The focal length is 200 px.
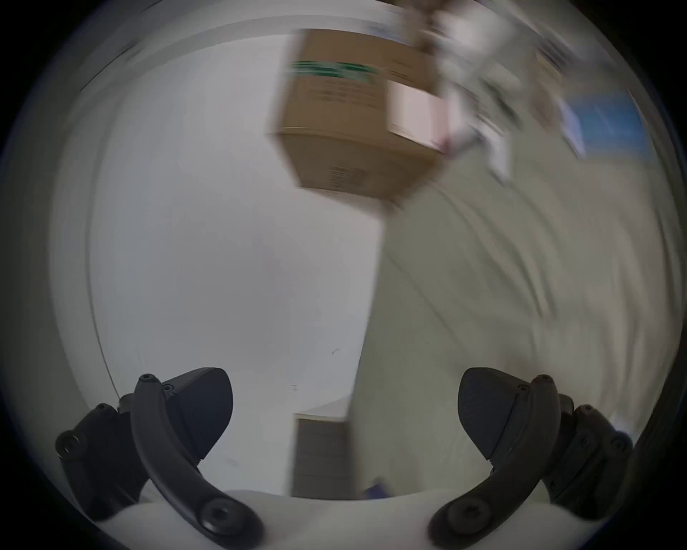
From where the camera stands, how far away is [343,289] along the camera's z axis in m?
1.15

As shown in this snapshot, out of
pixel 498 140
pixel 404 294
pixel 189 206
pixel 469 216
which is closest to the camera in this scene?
pixel 498 140

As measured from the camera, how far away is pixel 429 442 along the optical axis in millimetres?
373

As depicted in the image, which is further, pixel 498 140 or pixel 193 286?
pixel 193 286

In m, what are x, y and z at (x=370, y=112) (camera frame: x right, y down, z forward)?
(0.075, -0.457, 0.449)

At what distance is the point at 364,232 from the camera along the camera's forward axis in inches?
43.81

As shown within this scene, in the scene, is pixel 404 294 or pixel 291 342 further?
pixel 291 342

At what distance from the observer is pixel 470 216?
0.40 metres

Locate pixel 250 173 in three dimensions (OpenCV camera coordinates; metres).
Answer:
(-0.532, -0.583, 0.990)

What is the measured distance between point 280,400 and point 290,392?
0.12 m

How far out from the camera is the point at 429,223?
60.1 centimetres

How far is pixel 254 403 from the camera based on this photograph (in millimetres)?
1219

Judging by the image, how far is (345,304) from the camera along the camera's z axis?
1161mm

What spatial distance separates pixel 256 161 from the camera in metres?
0.98

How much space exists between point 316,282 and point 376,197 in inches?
22.98

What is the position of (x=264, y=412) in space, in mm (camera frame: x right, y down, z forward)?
(-593, 1039, 1236)

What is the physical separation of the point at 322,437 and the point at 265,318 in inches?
34.36

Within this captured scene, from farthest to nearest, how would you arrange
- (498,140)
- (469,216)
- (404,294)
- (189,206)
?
(189,206)
(404,294)
(469,216)
(498,140)

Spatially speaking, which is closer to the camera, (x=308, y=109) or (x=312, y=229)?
(x=308, y=109)

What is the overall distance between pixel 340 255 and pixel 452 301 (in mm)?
745

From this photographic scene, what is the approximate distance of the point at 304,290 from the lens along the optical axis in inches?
44.51

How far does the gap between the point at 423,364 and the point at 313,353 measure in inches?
32.23

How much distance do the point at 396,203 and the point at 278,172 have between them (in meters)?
0.67
